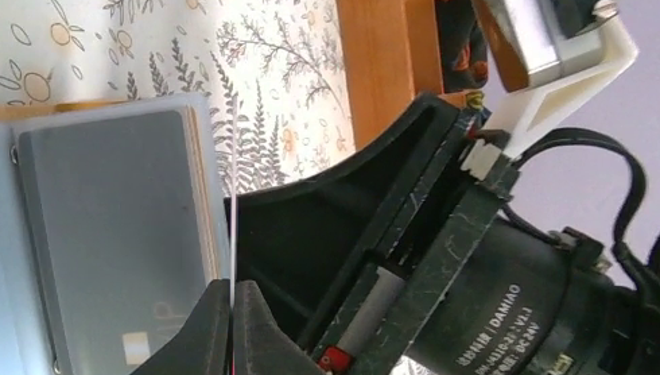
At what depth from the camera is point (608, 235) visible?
661 mm

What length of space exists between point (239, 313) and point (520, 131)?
100 mm

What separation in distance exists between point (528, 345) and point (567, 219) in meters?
0.542

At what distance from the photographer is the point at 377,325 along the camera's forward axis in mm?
175

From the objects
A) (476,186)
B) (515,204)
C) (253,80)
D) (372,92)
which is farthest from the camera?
(515,204)

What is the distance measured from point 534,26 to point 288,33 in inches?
8.31

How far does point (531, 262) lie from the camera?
183 millimetres

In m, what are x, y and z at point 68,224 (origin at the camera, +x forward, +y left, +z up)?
(0.174, 0.083, -0.012)

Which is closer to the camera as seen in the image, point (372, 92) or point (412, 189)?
point (412, 189)

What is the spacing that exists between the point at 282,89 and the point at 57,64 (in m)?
0.170

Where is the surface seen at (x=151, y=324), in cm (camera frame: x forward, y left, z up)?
(17.1, 5.5, -4.2)

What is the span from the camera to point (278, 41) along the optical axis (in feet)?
1.159

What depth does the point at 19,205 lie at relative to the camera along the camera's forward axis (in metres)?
0.179

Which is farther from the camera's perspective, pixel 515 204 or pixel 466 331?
pixel 515 204

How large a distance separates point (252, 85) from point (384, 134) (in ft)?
0.535

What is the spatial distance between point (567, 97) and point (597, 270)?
2.13 inches

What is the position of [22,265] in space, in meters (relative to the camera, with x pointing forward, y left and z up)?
(0.179, 0.102, -0.026)

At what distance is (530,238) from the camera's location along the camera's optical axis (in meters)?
0.191

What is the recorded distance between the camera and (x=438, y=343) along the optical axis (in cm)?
18.1

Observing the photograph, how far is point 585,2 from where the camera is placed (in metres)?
0.178

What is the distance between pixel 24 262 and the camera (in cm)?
18.0

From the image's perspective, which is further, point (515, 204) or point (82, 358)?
point (515, 204)

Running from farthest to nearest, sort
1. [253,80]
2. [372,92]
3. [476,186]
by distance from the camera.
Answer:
[372,92] → [253,80] → [476,186]
